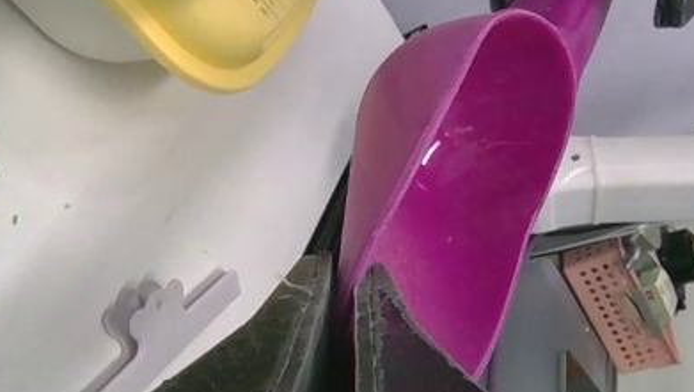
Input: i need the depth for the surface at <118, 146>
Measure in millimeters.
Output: Roughly 453 millimeters.
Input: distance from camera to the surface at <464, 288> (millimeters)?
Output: Roughly 180 millimeters.
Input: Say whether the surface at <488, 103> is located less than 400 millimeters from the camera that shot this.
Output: Yes.
